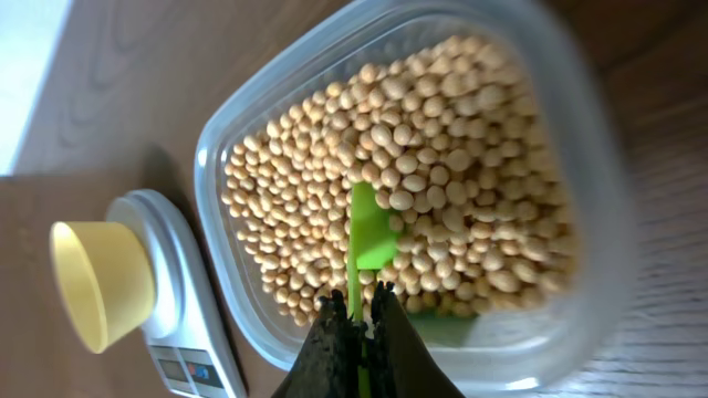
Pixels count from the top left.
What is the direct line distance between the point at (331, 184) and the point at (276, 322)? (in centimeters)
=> 7.3 cm
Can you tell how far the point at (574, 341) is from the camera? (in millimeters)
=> 81 mm
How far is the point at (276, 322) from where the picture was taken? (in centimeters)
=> 16.9 cm
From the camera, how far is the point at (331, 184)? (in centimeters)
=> 14.9 cm
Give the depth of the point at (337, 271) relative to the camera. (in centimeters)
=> 15.9 cm
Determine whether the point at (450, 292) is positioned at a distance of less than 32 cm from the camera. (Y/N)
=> Y
